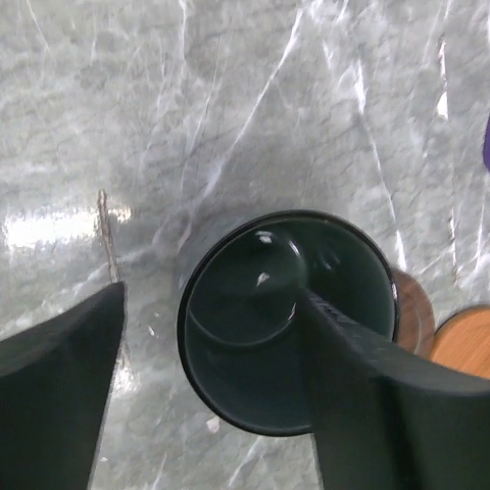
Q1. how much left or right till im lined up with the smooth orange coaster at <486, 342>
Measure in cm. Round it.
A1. To be in line with the smooth orange coaster at <486, 342>, the fingertips should slide 19 cm to the right.

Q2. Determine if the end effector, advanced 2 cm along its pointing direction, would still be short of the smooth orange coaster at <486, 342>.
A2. Yes

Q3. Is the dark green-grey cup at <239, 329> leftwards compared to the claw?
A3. No

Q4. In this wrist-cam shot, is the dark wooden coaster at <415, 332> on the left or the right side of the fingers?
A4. From the hand's current position, the dark wooden coaster at <415, 332> is to the right.

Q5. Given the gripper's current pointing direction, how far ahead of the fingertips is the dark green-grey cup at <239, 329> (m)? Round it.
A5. Looking down the gripper's axis, the fingertips are behind the dark green-grey cup at <239, 329> by 0.03 m.

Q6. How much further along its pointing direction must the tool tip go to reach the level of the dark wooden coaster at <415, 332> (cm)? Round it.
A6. Counting only the direction the gripper points, the dark wooden coaster at <415, 332> is ahead of the jaw tips by 5 cm.

